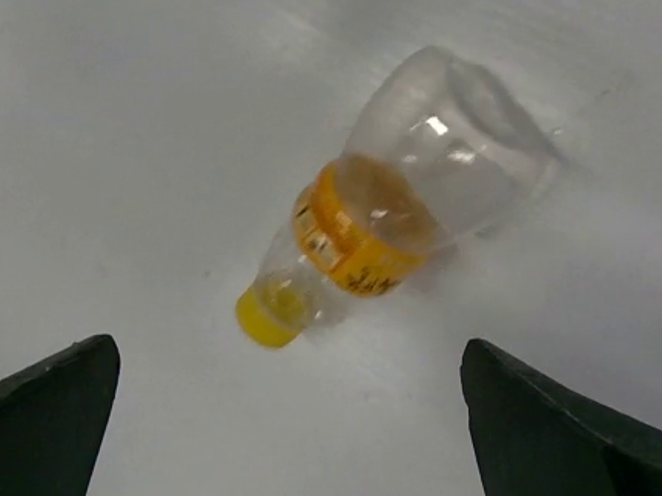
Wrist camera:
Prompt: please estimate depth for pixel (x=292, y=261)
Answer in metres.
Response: 0.295 metres.

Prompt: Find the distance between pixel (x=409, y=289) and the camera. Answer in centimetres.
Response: 27.6 centimetres.

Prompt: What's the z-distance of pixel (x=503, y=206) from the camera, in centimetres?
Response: 25.5 centimetres.

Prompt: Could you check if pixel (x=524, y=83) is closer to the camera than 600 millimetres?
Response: Yes.

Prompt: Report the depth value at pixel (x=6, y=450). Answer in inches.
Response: 3.7 inches.

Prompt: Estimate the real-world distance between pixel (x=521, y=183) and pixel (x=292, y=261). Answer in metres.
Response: 0.111 metres.

